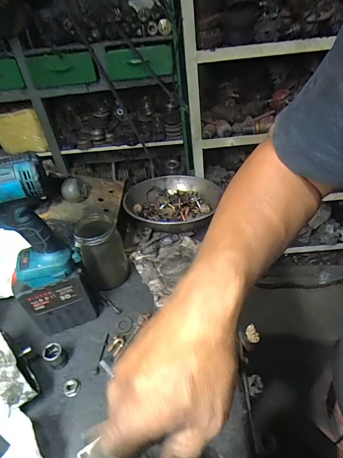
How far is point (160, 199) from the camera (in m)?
0.80
